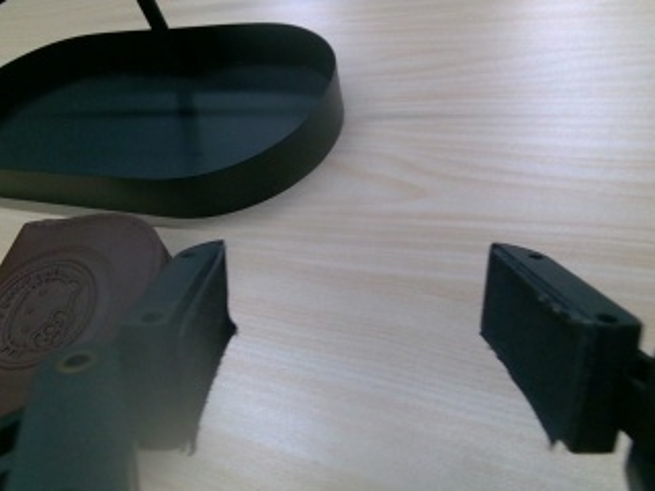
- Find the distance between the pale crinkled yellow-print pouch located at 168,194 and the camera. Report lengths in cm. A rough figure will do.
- This photo doesn't show any pale crinkled yellow-print pouch.
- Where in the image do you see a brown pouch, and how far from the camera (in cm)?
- 37,307, 18 cm
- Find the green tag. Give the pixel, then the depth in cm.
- I'd need a view that shows the green tag, and this one doesn't.
